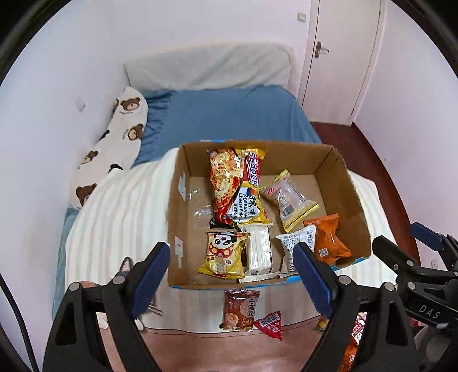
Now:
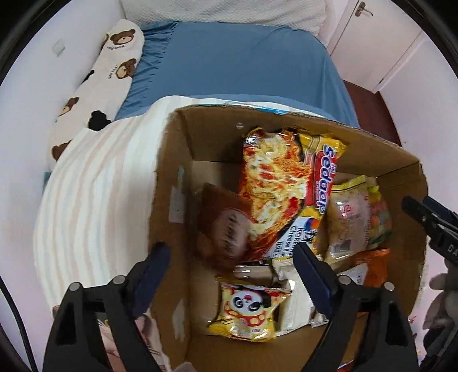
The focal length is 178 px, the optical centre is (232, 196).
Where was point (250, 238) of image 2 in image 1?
[218, 201]
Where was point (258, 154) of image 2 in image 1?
[216, 159]
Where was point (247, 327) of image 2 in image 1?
[222, 260]
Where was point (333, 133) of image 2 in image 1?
[253, 145]
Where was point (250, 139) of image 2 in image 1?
[212, 153]
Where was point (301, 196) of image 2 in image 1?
[240, 176]
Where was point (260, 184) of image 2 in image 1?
[218, 172]
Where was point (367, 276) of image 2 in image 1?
[317, 233]
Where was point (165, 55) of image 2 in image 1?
[165, 122]
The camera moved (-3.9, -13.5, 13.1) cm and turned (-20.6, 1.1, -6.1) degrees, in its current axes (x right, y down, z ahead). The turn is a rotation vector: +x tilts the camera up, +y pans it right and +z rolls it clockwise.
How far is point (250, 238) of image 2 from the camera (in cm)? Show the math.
In image 1: (218, 201)
Lens distortion: small
Corrected for the turn = (218, 201) rotated by (20.6, -1.1, 6.1) degrees = (217, 133)
Disparity in y = 133 − 238 = -105 px
Pixels from centre = 133 − 196 = -63 px
Depth = (focal length × move down − pixels from centre × move ahead) ÷ disparity = (178 × (-13.5) − (-63) × 13.1) ÷ (-105) = (-2403 − (-825.3)) ÷ (-105) = -1577.7 ÷ (-105) = 15.0 cm
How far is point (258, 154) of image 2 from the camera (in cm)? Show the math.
In image 1: (216, 159)
Lens distortion: small
Corrected for the turn = (216, 159) rotated by (20.6, -1.1, 6.1) degrees = (218, 81)
Disparity in y = 81 − 154 = -73 px
Pixels from centre = 81 − 196 = -115 px
Depth = (focal length × move down − pixels from centre × move ahead) ÷ disparity = (178 × (-13.5) − (-115) × 13.1) ÷ (-73) = (-2403 − (-1506.5)) ÷ (-73) = -896.5 ÷ (-73) = 12.3 cm
